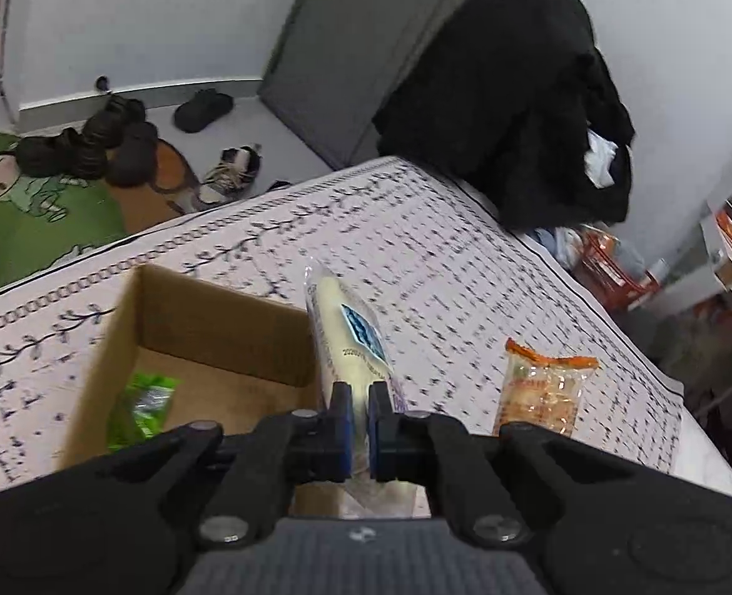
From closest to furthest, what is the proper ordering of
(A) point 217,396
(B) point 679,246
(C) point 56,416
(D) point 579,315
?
(C) point 56,416
(A) point 217,396
(D) point 579,315
(B) point 679,246

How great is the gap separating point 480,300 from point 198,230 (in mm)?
338

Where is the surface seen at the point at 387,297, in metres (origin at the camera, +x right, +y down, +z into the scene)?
(0.023, 0.000, 0.498)

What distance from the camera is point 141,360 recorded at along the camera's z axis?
0.331 m

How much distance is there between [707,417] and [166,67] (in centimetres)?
182.0

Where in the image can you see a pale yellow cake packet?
(350, 343)

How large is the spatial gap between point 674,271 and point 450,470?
1.115 m

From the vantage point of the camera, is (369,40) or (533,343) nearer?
(533,343)

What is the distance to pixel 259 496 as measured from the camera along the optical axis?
7.0 centimetres

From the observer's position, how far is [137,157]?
3.417 feet

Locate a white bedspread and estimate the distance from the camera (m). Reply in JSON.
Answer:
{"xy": [428, 252], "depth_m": 0.578}

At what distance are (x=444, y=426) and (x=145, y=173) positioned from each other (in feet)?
3.819

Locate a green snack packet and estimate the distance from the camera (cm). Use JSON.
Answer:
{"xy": [144, 408], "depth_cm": 27.7}

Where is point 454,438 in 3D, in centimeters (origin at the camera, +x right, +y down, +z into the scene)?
(1.9, 3.0, 9.4)

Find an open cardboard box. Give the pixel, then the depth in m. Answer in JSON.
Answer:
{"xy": [216, 318], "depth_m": 0.314}

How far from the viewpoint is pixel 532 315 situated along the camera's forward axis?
1.935 feet

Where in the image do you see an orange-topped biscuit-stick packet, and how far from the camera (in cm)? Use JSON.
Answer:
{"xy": [544, 393], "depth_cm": 20.6}

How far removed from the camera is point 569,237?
2.519 feet

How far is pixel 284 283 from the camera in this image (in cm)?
45.1

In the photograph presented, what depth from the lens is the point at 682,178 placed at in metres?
0.872

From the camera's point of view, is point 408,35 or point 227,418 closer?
point 227,418

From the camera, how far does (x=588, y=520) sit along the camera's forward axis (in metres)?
0.058
